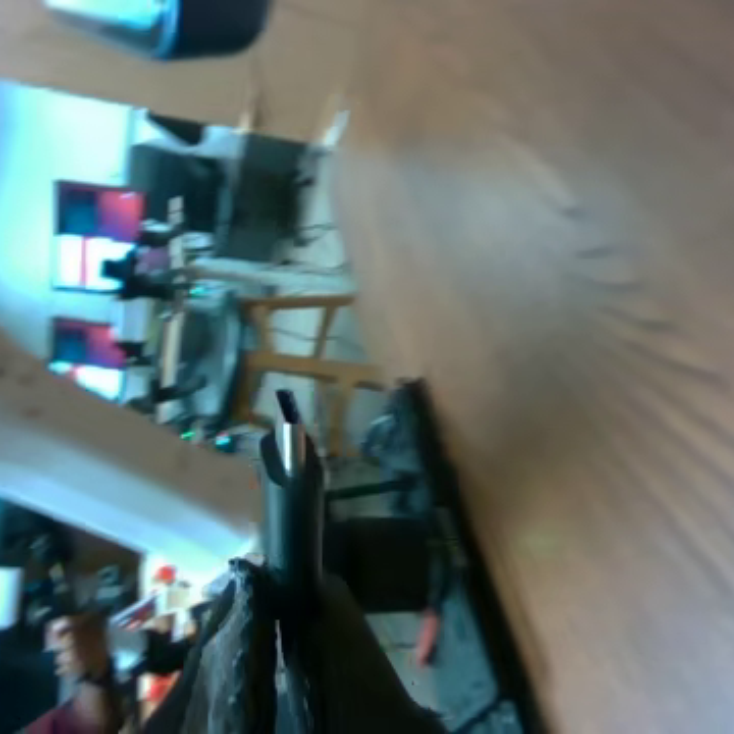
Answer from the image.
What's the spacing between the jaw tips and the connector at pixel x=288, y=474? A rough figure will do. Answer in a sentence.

The connector at pixel x=288, y=474 is located 2 cm from the end effector's fingertips.

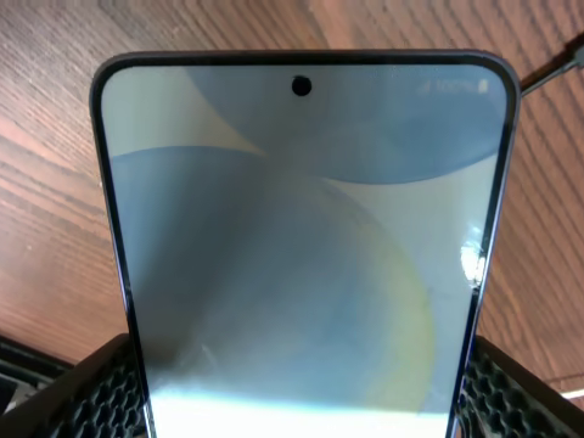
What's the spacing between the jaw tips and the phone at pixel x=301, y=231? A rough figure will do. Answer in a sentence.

The phone at pixel x=301, y=231 is located 4 cm from the end effector's fingertips.

